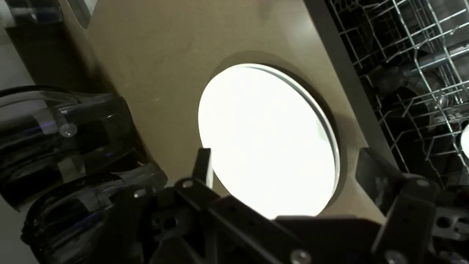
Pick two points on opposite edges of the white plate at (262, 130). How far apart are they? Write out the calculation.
Physical size ≈ 19.6 cm
Opposite edges: (212, 78), (321, 210)
Size in the image = √((321 - 212)² + (210 - 78)²) = 171 px
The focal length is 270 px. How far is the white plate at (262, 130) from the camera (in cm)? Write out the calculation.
Distance = focal length × physical size / size in the image = 270 × 19.6 / 171 = 30.9 cm
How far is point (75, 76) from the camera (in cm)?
68.6
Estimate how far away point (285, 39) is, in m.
0.27
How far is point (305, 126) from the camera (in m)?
0.27
